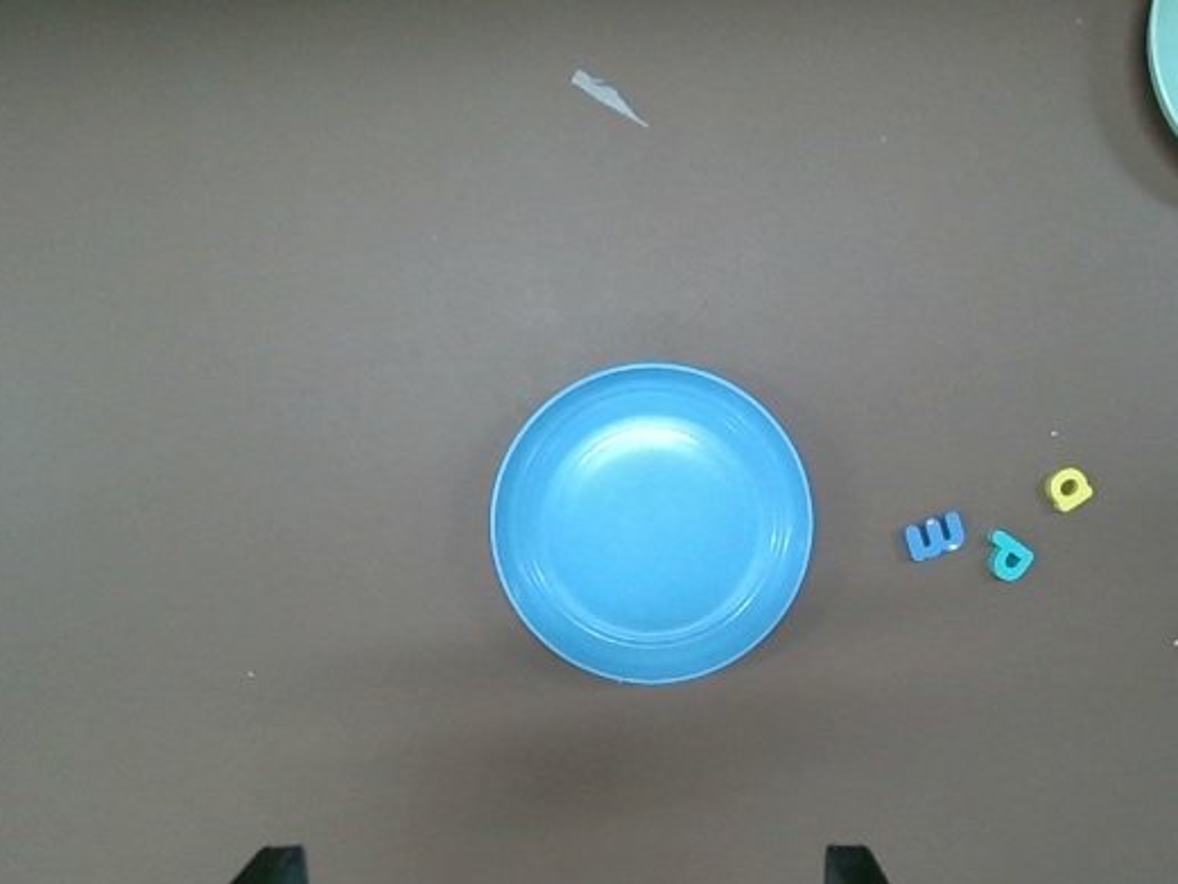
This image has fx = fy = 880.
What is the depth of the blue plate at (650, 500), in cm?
54.0
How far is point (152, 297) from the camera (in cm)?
54.3
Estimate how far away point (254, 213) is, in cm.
53.9
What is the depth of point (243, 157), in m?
0.536
